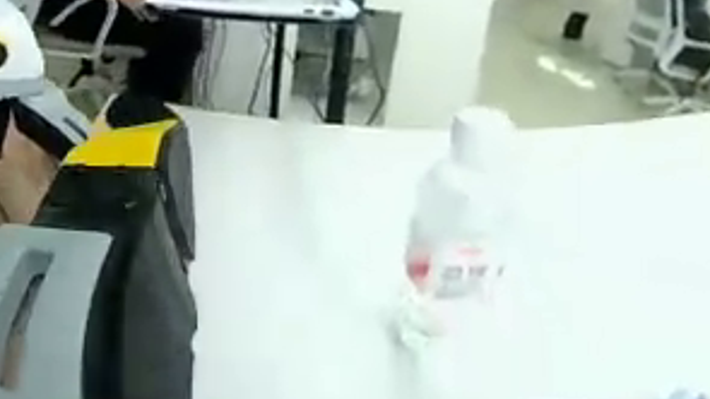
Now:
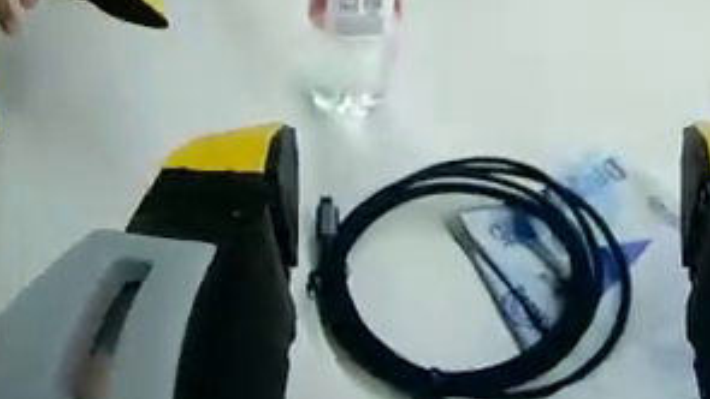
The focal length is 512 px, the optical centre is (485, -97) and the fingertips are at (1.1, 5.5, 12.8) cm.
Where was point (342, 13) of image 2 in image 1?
[445, 282]
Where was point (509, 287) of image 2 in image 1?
out of view
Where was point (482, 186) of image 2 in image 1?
out of view
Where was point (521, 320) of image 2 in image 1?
out of view
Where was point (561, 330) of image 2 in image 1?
out of view
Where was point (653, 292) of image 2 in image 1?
out of view
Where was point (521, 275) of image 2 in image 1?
out of view
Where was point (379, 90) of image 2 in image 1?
[466, 325]
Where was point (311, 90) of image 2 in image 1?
[398, 322]
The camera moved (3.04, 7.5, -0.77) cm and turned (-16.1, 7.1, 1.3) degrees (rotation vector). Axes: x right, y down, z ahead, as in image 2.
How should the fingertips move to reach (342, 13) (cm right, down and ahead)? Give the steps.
Match in image 1: (445, 282)
Lens distortion: too large to triangulate
Estimated depth ~ 26.9 cm
Right of the camera ~ -7.8 cm
Down from the camera ~ 6.0 cm
Offset = (right, down, depth) - fingertips = (-7.8, 6.0, 26.9) - (1.1, 5.5, 12.8) = (-8.9, 0.5, 14.1) cm
Between the fingers? no
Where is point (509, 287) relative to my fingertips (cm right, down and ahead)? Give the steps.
Match in image 1: out of view, so can't triangulate
Estimated depth ~ 17.9 cm
Right of the camera ~ 1.0 cm
Down from the camera ~ 17.0 cm
Offset = (right, down, depth) - fingertips = (1.0, 17.0, 17.9) - (1.1, 5.5, 12.8) = (-0.1, 11.5, 5.1) cm
Between the fingers? no
